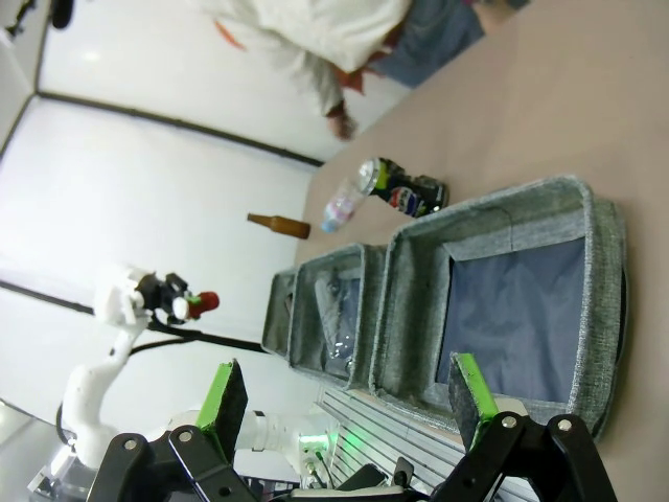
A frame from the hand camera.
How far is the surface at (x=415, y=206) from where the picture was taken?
Approx. 0.54m.

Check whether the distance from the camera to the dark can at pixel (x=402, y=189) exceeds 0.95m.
Nope.

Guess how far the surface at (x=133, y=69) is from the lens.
Approx. 1.34m.

